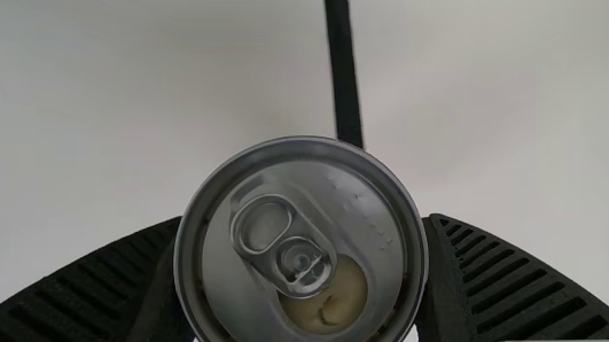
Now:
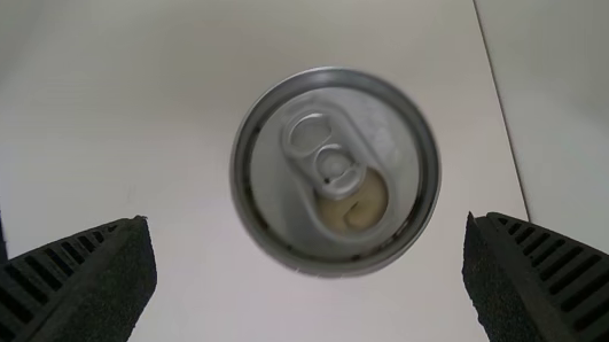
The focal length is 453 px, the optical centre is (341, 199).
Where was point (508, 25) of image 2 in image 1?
out of view
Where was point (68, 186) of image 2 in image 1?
[400, 6]
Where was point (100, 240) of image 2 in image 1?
on the gripper
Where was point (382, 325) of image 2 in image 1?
out of view
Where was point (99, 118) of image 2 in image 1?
out of view
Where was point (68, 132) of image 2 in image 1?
out of view
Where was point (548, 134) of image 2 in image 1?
out of view
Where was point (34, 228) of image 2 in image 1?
[374, 33]
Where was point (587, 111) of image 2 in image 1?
out of view
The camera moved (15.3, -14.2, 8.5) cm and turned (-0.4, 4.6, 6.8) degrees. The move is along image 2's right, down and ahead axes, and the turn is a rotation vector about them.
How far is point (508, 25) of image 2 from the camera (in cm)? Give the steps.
Same point in image 1: out of view, so can't triangulate
Estimated depth ~ 26.2 cm
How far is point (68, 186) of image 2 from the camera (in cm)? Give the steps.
Same point in image 1: (400, 6)
Lens distortion: small
Without the rotation = (400, 6) rotated by (0.4, -4.6, -6.8) degrees = (340, 0)
Parallax in x = 340 - 68 = 272 px
Pixels from centre = 340 - 341 = -1 px
Depth = (focal length * move right - pixels from centre * move ahead) / parallax = (453 * 15.3 - (-1) * 8.5) / 272 = (6930.9 - (-8.5)) / 272 = 6939.4 / 272 = 25.5 cm
